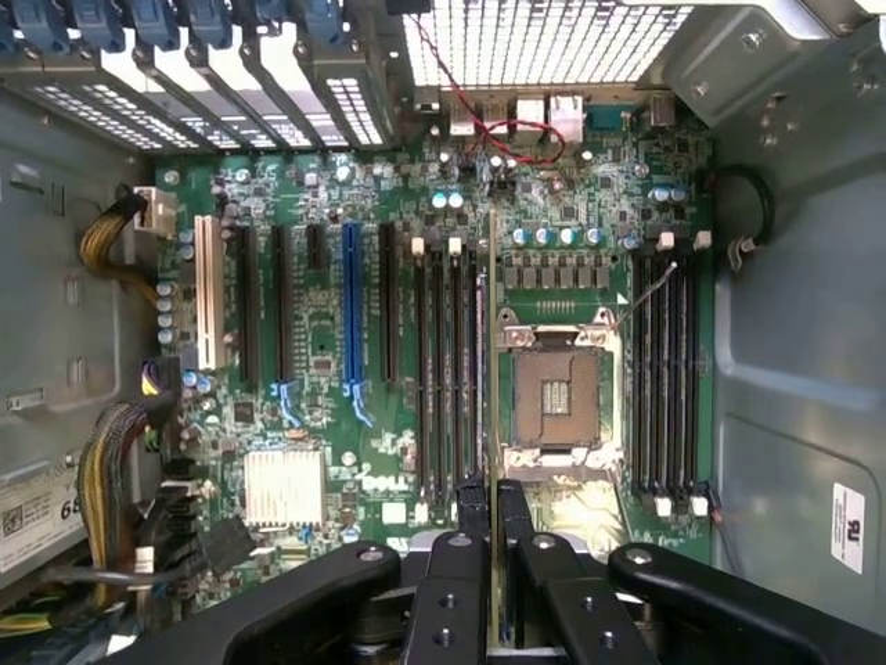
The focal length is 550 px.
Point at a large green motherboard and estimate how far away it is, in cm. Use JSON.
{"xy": [392, 324], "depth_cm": 31.3}
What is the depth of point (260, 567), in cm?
32.4
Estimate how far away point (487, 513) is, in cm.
13.5
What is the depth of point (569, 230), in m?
0.303
